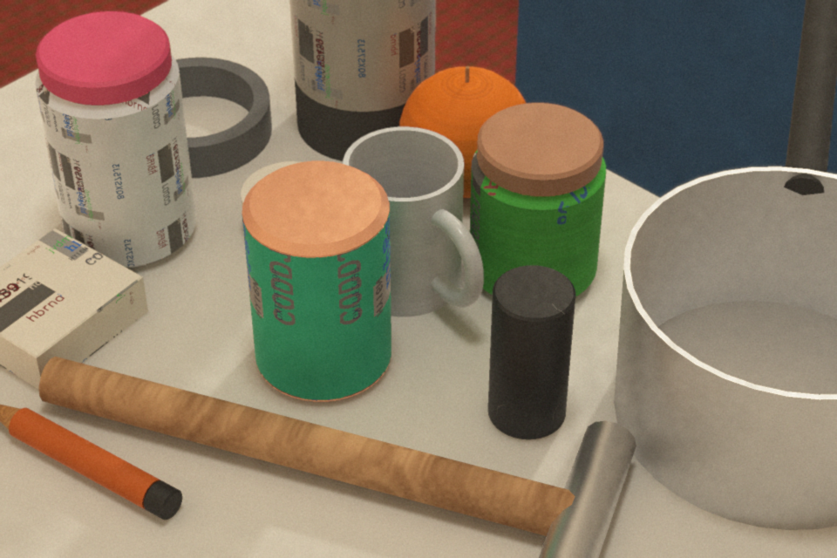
The real-world distance between the jar at x=538, y=193 and the marker at x=92, y=461 is approximately 11 inches.
The jar at x=538, y=193 has a depth from the camera of 35 inches.
Relative to the camera, the surface at x=243, y=418 sits at a depth of 33 inches.
Between the surface at x=616, y=166 and the marker at x=92, y=461, the greater distance from the camera belongs to the surface at x=616, y=166.
